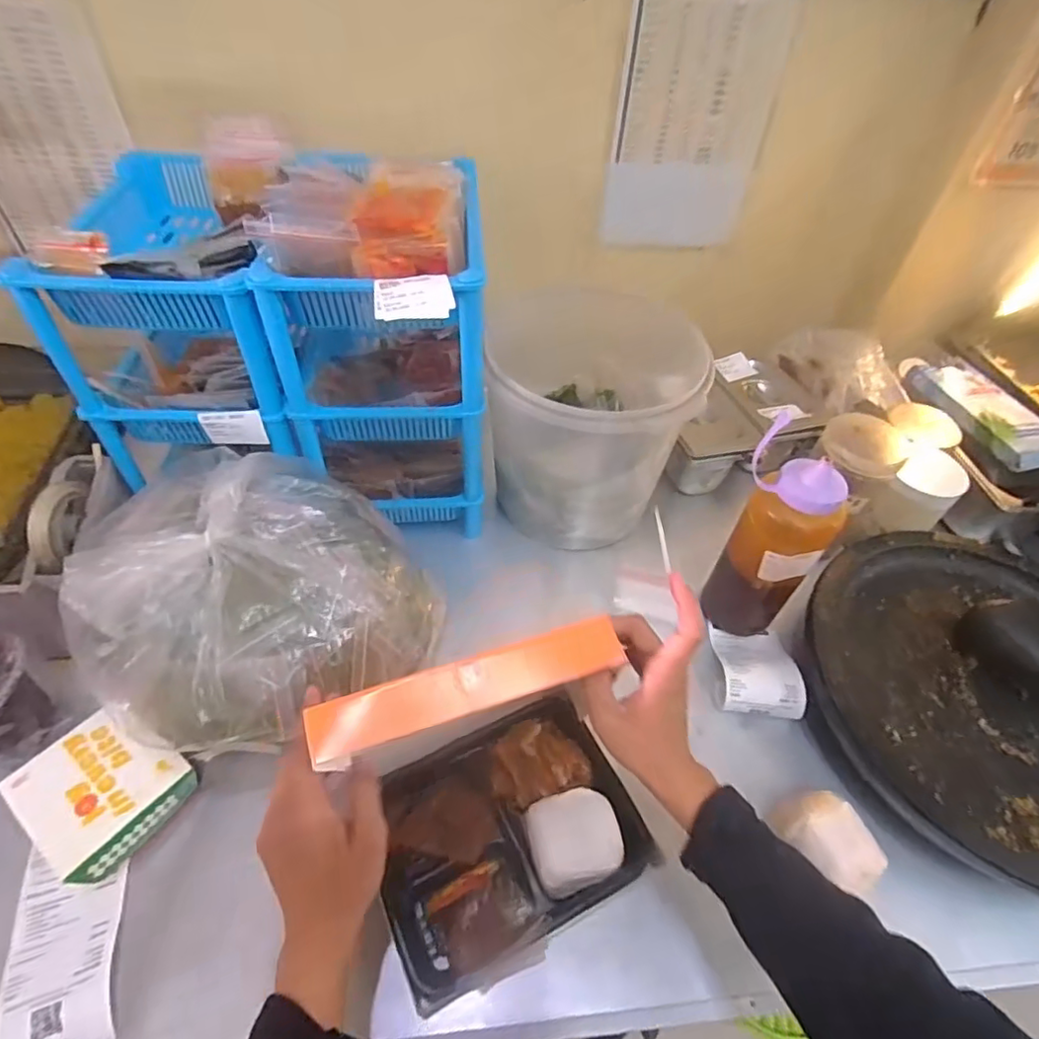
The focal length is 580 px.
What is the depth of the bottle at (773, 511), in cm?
56.4
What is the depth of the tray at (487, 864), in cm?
49.7
